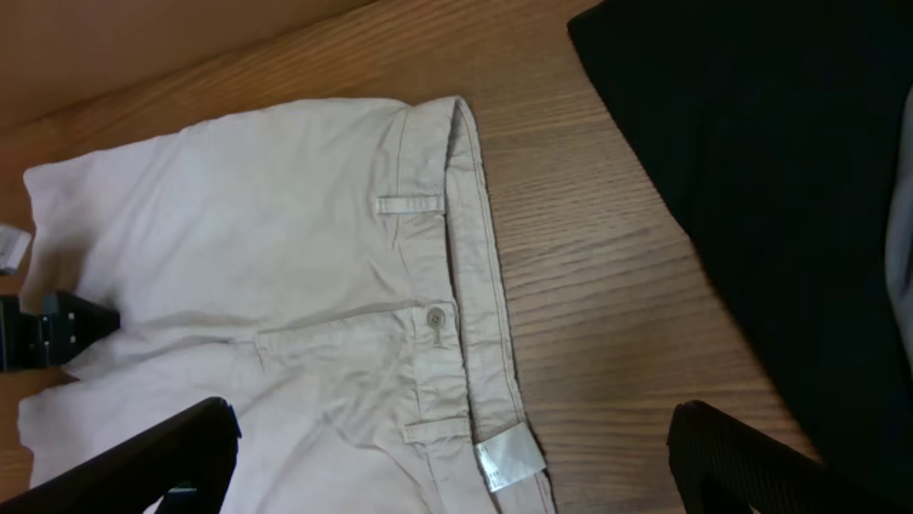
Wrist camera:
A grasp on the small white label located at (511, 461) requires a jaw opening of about 4.7 cm.
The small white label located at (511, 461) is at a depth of 35.9 cm.
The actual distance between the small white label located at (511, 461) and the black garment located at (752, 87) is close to 32.6 cm.
